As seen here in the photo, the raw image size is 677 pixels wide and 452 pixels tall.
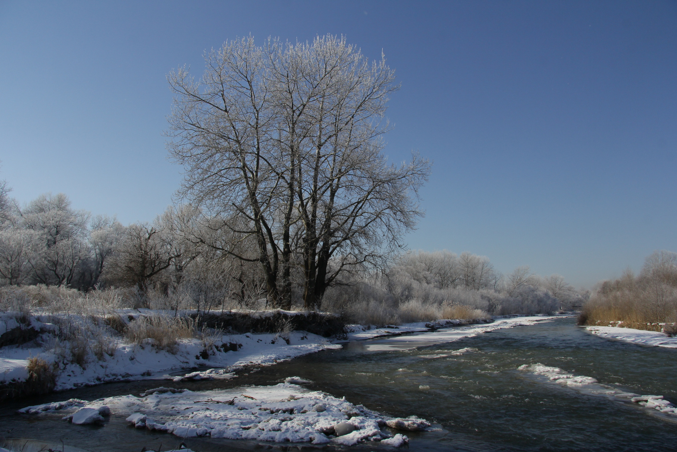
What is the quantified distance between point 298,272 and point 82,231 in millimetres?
41186

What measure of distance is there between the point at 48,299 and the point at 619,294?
101 feet

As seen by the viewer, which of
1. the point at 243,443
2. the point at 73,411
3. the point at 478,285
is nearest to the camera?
the point at 243,443

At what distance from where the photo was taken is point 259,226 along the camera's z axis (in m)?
16.9

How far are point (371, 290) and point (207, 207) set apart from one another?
1858 cm

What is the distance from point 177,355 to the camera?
1007 centimetres

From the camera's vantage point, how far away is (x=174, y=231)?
2741 cm

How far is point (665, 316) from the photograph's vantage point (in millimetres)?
17785

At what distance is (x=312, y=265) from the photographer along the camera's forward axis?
1843 centimetres

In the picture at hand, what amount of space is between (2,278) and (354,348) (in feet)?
114

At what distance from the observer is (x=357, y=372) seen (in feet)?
30.6

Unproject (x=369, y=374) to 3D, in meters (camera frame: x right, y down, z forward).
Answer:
(0.77, 3.61, 9.04)

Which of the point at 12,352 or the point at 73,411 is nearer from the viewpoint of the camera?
the point at 73,411

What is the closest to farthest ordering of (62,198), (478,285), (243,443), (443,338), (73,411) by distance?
(243,443)
(73,411)
(443,338)
(62,198)
(478,285)

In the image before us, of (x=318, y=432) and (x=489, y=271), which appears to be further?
(x=489, y=271)

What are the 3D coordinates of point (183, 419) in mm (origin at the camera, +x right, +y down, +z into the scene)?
(-2264, 2822, 5417)

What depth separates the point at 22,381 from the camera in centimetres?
680

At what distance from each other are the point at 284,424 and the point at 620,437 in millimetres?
4555

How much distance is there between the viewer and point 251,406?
6027 millimetres

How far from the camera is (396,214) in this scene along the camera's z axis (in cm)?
1836

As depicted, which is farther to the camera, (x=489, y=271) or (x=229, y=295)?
(x=489, y=271)

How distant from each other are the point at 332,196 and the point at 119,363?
12.1 meters

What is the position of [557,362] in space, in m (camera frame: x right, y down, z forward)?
(6.06, 3.78, 10.28)
